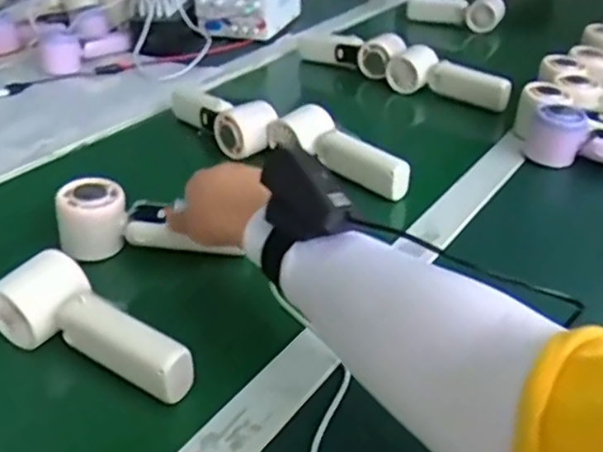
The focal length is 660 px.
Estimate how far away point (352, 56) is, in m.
1.002
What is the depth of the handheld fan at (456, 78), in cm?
89.6
